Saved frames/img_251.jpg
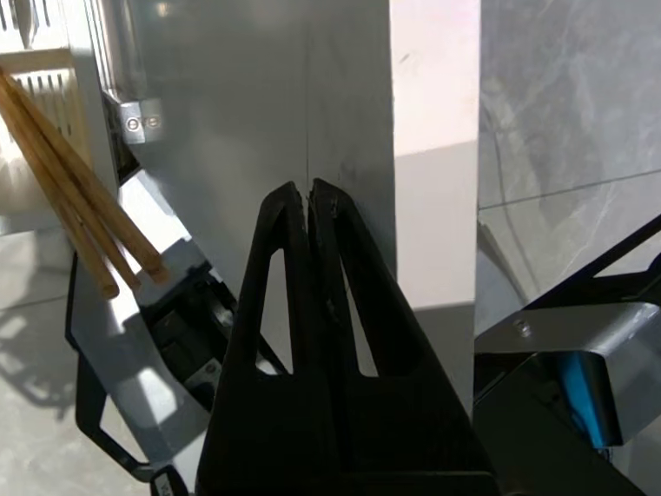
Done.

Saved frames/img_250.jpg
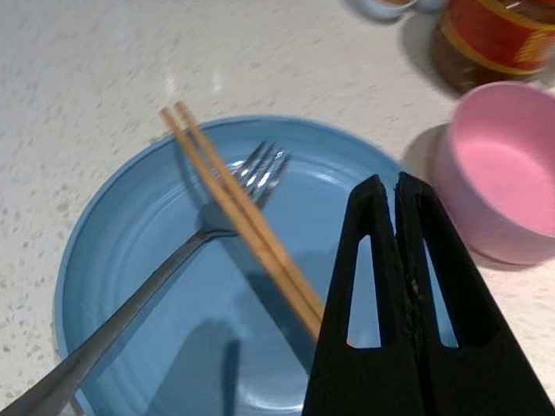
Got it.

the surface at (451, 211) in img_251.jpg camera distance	12.0 cm
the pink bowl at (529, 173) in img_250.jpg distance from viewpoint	33.3 cm
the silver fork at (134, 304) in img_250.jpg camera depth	25.1 cm
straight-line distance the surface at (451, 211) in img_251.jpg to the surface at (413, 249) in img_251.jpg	1.1 cm
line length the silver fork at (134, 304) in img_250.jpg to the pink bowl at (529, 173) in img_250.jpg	26.3 cm
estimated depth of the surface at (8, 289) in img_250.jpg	27.6 cm
